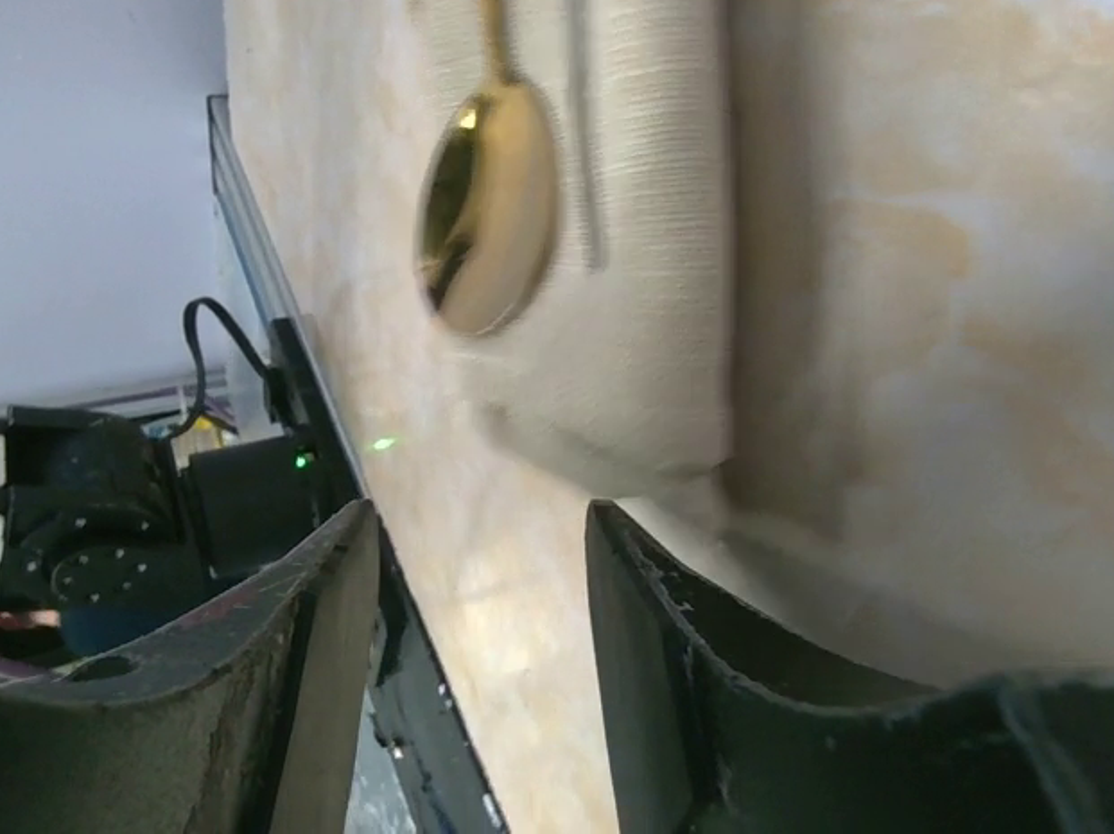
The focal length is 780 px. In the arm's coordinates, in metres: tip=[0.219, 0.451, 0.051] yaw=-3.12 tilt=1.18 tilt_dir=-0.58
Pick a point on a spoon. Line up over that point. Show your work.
Spoon: at (494, 174)
Spot straight below the gripper: (612, 487)
Offset right in the image ≈ -0.003 m
Offset up in the image ≈ 0.062 m
Image right, in the arm's axes = (cos(yaw), sin(yaw)) = (cos(-3.12), sin(-3.12)) = (-1.000, -0.022)
Image up, in the arm's axes = (-sin(yaw), cos(yaw)) = (0.022, -1.000)
Move = offset right · image right + offset up · image up = -0.003 · (-1.000, -0.022) + 0.062 · (0.022, -1.000) = (0.004, -0.062) m
Goal = tip + move = (0.219, 0.451) + (0.004, -0.062) = (0.223, 0.389) m
Distance to move = √(0.004² + (-0.062)²) = 0.062 m
Lined up before the move (within 0.02 m)? 0.062 ≥ 0.02, so no
